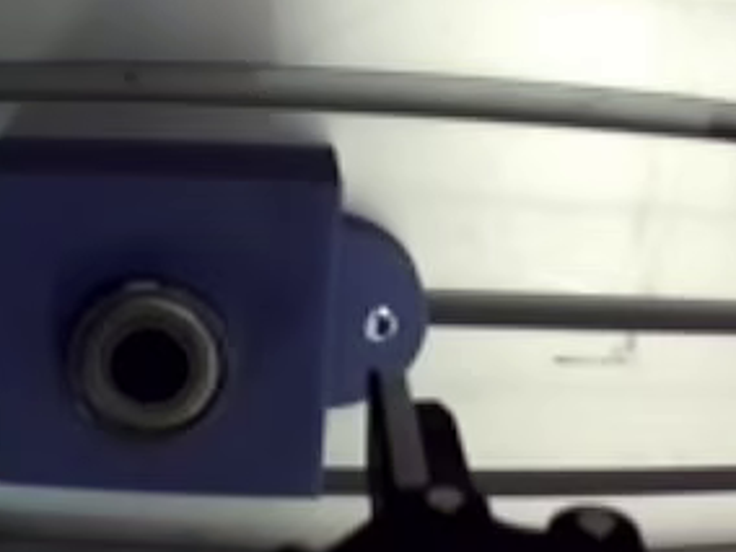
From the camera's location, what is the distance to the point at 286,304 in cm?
20.0

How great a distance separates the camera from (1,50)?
19.8 centimetres

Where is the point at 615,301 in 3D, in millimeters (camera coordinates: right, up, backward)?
(61, -6, -242)

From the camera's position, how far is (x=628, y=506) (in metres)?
0.262

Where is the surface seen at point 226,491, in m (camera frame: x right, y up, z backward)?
(-0.031, -0.048, -0.216)

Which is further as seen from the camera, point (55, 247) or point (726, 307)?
point (726, 307)

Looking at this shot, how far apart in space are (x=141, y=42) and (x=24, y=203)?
0.139ft

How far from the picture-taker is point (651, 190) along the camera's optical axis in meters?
0.224

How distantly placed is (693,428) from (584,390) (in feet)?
0.117

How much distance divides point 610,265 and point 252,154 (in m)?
0.088

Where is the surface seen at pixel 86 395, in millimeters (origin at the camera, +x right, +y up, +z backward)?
(-57, -24, -194)

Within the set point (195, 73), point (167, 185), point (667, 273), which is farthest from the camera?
point (667, 273)

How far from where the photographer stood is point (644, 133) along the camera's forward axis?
8.65 inches

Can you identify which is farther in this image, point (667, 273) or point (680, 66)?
point (667, 273)

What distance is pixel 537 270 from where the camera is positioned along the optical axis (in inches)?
9.04

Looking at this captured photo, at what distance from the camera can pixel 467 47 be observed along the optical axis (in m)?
0.208

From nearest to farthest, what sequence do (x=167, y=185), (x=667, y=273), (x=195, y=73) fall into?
1. (x=167, y=185)
2. (x=195, y=73)
3. (x=667, y=273)

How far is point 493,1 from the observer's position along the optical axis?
204mm

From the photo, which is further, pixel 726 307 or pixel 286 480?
pixel 726 307

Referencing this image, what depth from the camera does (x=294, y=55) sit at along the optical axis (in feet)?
0.672

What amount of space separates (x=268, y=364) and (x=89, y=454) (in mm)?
46

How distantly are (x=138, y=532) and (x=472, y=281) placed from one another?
11.1cm

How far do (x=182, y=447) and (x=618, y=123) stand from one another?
0.122 meters
